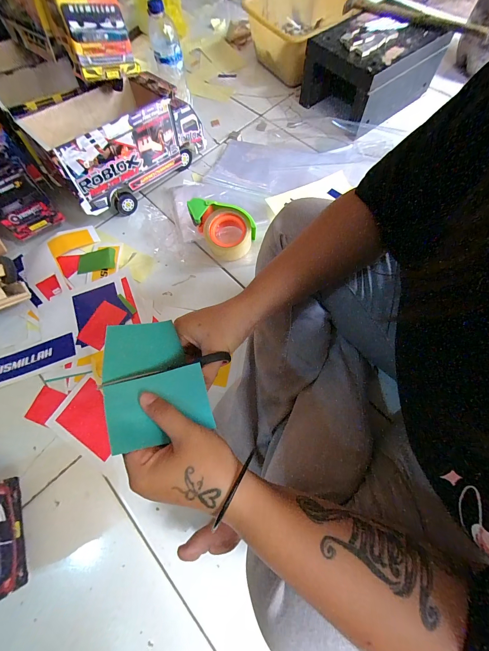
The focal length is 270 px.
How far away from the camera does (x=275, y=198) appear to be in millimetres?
593

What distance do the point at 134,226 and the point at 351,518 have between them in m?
0.66

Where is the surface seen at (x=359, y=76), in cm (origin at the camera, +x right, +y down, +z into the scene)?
(25.4, -55.0, 58.6)

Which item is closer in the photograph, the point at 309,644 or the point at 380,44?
the point at 309,644

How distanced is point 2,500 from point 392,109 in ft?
3.64

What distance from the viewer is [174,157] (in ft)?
1.98

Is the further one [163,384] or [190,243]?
[190,243]

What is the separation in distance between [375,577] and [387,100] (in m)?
0.90

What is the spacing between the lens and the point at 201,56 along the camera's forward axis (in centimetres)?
86.0

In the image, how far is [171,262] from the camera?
1.858 ft

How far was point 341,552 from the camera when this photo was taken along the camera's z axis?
186 mm

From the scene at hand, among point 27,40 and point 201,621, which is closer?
point 201,621

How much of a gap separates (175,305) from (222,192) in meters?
0.30

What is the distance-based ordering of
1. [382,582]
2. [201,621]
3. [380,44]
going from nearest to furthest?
[382,582], [201,621], [380,44]

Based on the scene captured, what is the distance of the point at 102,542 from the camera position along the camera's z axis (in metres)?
0.40

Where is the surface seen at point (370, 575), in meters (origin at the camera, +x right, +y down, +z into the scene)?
(0.086, 0.171, 0.181)

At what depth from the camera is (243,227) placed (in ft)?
1.75

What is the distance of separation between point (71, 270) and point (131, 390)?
53.6cm

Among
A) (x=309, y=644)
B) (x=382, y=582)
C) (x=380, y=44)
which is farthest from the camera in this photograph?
(x=380, y=44)

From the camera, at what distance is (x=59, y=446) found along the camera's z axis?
17.81 inches

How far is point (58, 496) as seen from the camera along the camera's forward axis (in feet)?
1.39

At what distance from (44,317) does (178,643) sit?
570mm

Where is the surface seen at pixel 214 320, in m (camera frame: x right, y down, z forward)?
(-0.029, -0.005, 0.265)
